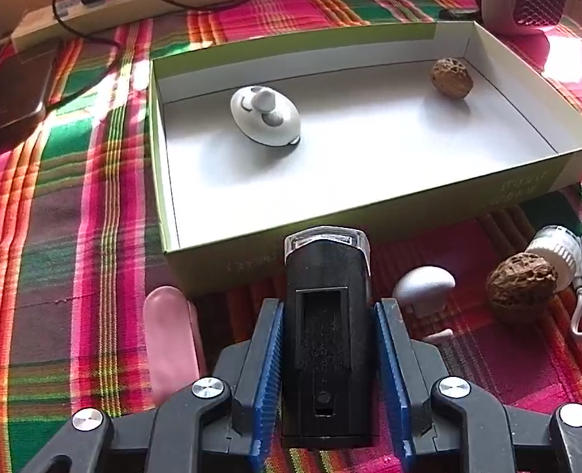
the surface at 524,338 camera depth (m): 0.152
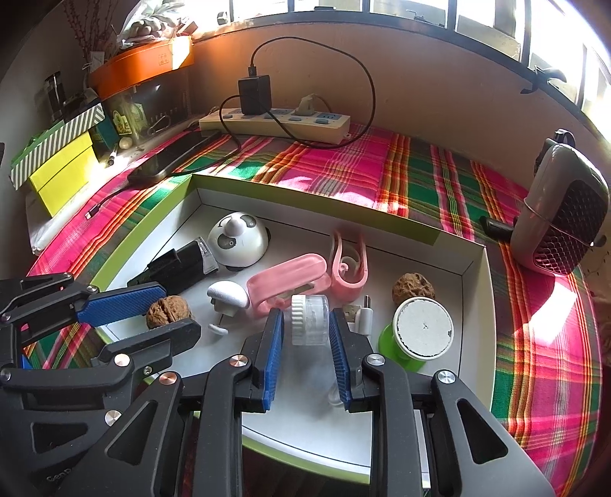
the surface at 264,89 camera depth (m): 0.303
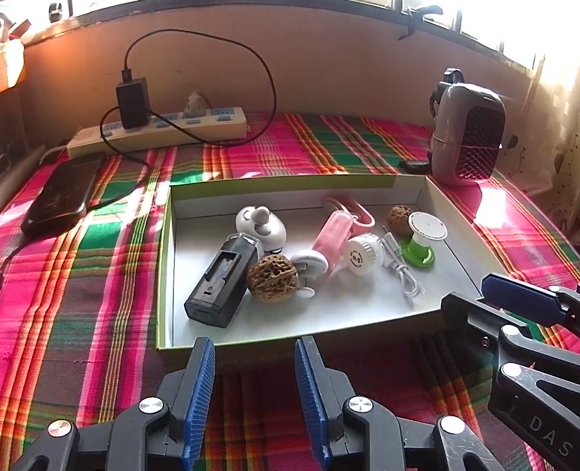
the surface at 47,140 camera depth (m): 0.423
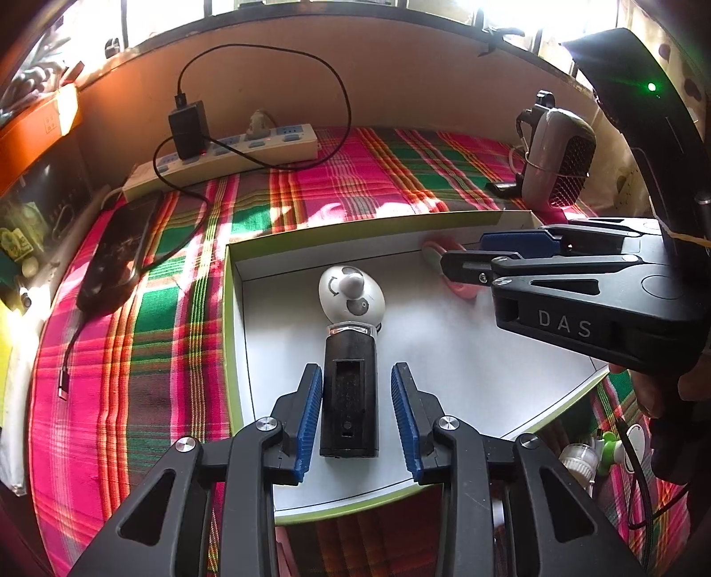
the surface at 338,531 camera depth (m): 0.096
